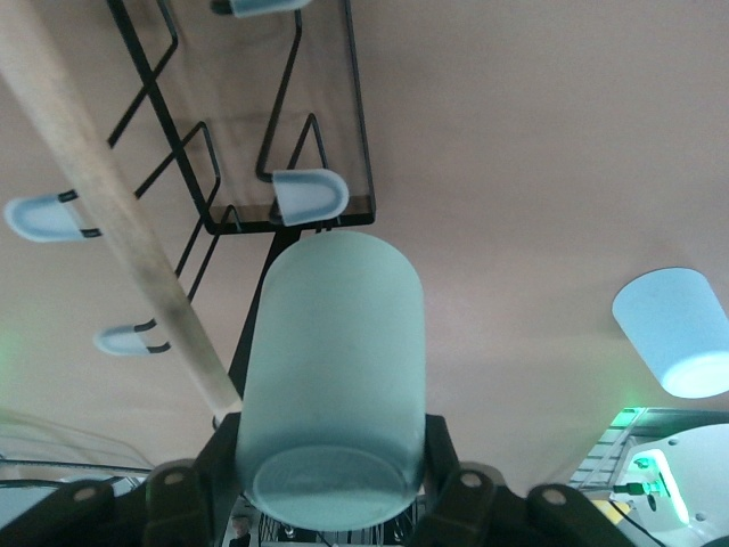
is there a light blue cup here
yes
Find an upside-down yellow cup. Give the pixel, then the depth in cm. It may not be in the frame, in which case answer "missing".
missing
distance camera the pale mint green cup
It may not be in the frame, in which case answer "missing".
roughly 12.3 cm
Looking at this photo, what's the depth of pixel 383,331?
roughly 14.4 cm
How far does the camera sit from pixel 433,209?
roughly 33.1 cm
